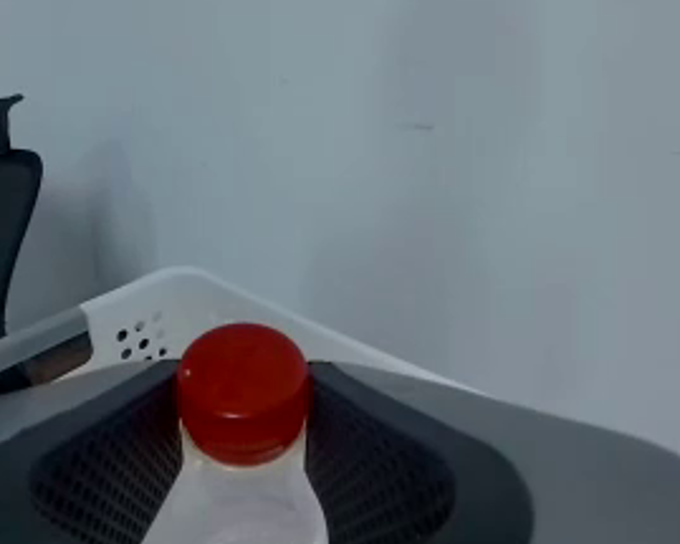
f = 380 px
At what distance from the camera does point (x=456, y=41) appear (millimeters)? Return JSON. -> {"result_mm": 537}
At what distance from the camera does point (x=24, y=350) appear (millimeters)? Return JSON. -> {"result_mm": 184}
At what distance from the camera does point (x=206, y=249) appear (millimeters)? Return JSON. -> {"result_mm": 1021}
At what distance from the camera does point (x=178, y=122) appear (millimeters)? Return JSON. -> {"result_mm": 881}
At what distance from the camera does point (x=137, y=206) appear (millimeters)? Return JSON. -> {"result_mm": 1118}
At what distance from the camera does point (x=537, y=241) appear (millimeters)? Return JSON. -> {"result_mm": 621}
